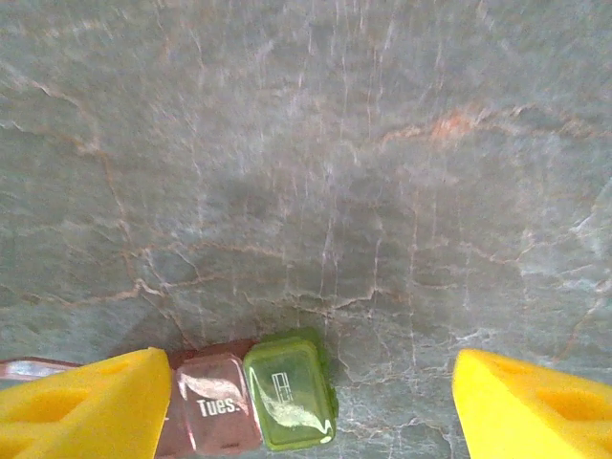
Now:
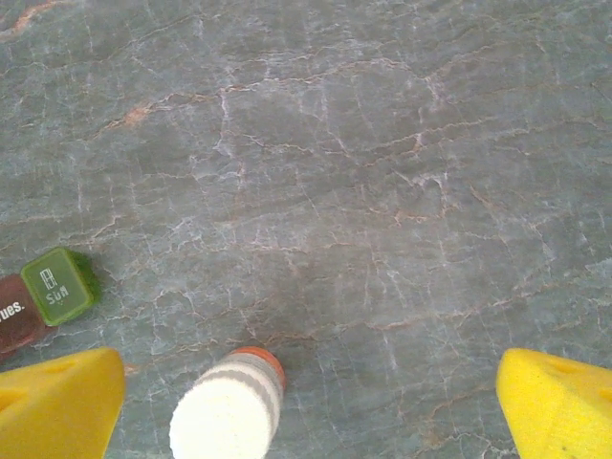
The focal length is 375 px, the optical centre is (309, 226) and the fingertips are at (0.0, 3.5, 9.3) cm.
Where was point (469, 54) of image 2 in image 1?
out of view
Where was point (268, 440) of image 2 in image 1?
out of view
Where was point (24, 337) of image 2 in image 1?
[230, 446]
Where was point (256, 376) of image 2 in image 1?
out of view
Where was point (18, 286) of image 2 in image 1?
[237, 377]
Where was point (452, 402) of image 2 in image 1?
out of view
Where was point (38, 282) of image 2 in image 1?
[266, 386]
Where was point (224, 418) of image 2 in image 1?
out of view
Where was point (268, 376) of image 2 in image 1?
out of view
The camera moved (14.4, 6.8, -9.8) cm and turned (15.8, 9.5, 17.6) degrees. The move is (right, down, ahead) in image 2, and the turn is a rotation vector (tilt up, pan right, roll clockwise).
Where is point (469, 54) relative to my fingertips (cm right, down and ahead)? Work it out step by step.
Same point in image 1: out of view, so can't triangulate
Depth ≈ 26.9 cm
Right of the camera = (x - centre x) × depth / focal length = (469 - 309) × 26.9 / 375 = 11.5 cm
Down from the camera = (y - centre y) × depth / focal length = (54 - 226) × 26.9 / 375 = -12.3 cm
From the fingertips = (right, down, depth) - fingertips = (11.5, -12.3, 26.9) - (0.0, 3.5, 9.3) = (11.5, -15.8, 17.6) cm
Between the fingers? no
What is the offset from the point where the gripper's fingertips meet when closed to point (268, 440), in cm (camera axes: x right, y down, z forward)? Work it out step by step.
Same point in image 1: out of view, so can't triangulate
Depth ≈ 15.0 cm
Right of the camera = (x - centre x) × depth / focal length = (268 - 309) × 15.0 / 375 = -1.6 cm
Down from the camera = (y - centre y) × depth / focal length = (440 - 226) × 15.0 / 375 = 8.6 cm
From the fingertips = (right, down, depth) - fingertips = (-1.6, 8.6, 15.0) - (0.0, 3.5, 9.3) = (-1.6, 5.1, 5.7) cm
Between the fingers? no
